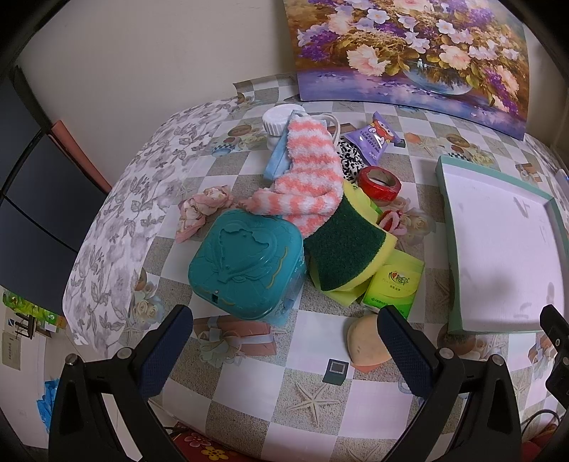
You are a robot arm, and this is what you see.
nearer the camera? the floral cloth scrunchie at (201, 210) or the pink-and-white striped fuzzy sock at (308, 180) The pink-and-white striped fuzzy sock.
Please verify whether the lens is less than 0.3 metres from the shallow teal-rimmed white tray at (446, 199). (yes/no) Yes.
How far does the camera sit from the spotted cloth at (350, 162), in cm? Around 26 centimetres.
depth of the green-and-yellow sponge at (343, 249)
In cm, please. Around 18 centimetres.
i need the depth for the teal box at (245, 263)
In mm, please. Around 151 millimetres.
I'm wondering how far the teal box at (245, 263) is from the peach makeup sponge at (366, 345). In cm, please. Around 13 centimetres.
